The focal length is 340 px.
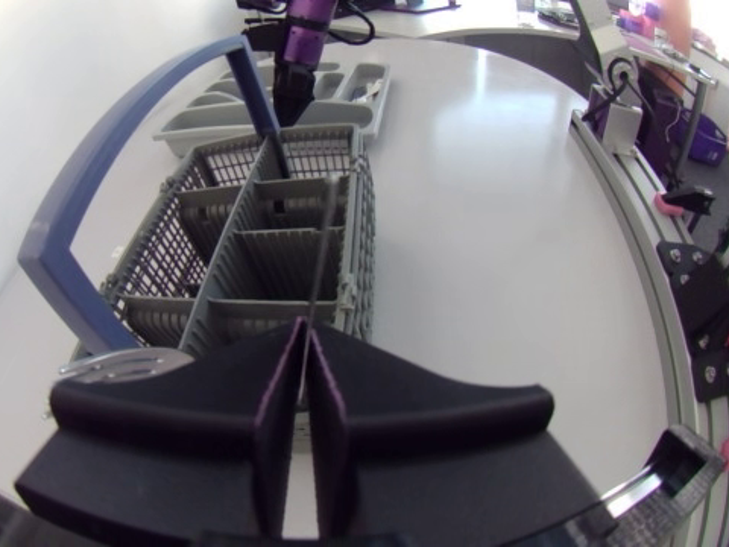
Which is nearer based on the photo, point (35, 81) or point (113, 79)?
point (35, 81)

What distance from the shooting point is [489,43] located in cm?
172.7

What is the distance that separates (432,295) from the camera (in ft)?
0.956

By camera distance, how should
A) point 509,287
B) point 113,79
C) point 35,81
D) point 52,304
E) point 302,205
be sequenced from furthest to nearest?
point 113,79 > point 35,81 > point 509,287 > point 302,205 > point 52,304

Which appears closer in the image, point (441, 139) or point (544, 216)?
point (544, 216)

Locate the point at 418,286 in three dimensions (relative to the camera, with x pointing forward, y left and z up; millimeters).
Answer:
(298, -47, -11)

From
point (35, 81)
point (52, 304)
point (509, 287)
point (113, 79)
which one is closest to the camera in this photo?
point (52, 304)

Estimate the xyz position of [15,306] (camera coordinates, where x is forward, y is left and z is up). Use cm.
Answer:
(31.2, 50.7, -6.4)

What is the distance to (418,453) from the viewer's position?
42mm

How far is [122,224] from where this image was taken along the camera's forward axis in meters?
0.396

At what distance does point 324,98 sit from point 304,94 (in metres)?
0.195

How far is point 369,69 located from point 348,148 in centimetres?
42.0

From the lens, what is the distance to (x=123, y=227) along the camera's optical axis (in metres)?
0.392

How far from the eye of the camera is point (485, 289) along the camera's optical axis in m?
0.290

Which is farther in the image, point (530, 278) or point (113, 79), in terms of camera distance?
point (113, 79)

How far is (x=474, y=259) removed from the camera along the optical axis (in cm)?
31.1

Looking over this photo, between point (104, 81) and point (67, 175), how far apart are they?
0.744 metres

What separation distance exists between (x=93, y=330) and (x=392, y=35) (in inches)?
43.07

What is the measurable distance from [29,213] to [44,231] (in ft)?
1.995

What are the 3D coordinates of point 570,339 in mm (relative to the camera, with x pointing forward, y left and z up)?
(251, -176, -57)

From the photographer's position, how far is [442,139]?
0.441 meters

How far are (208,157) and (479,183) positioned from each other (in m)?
0.292

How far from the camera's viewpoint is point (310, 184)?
23.1 cm
